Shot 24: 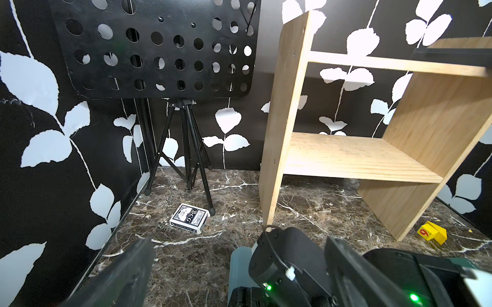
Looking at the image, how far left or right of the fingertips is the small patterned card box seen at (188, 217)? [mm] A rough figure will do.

150 left

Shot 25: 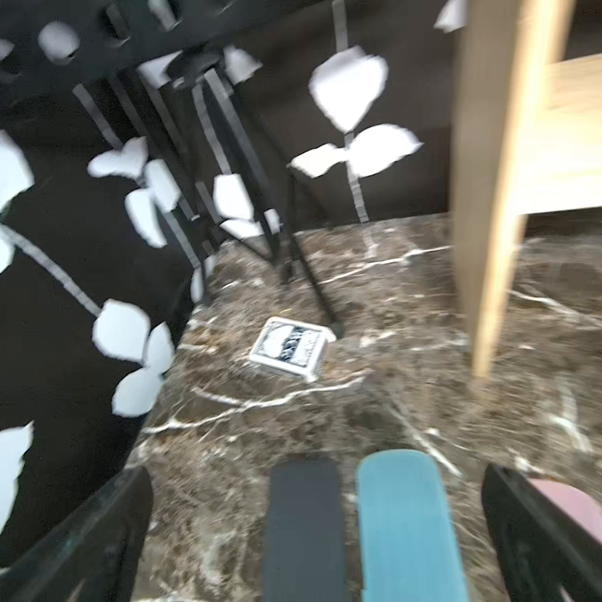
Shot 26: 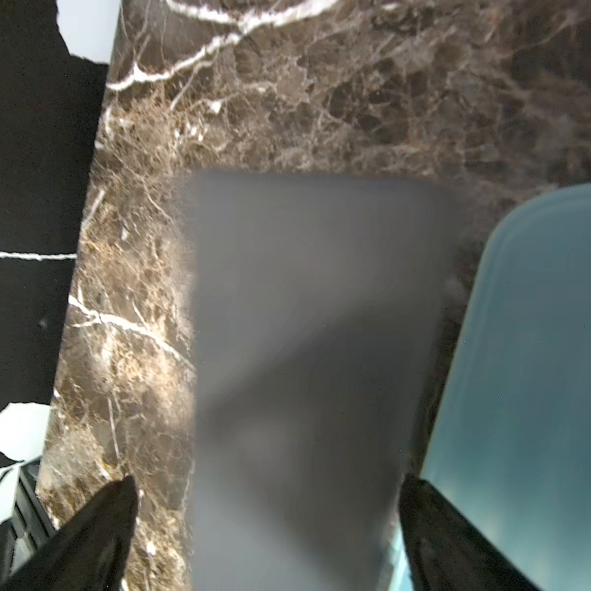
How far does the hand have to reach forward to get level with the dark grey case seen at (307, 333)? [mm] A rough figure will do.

63

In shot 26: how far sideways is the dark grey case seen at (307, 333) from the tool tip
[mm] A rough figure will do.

19 right

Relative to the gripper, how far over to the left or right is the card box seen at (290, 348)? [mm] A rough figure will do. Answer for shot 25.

37 left

